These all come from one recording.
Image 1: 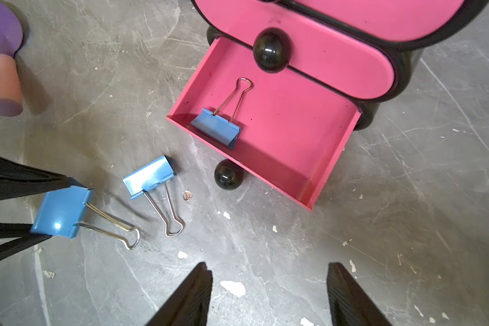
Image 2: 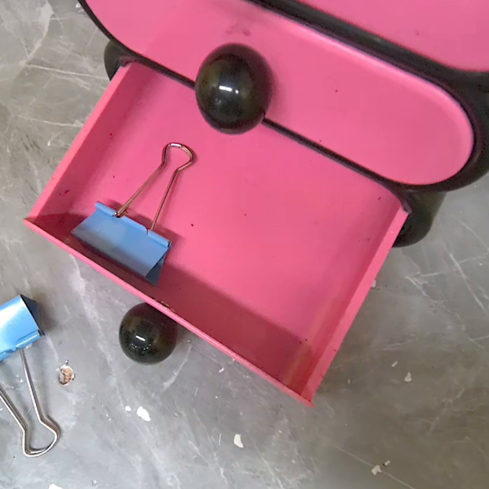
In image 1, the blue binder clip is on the left.
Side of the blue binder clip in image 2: left.
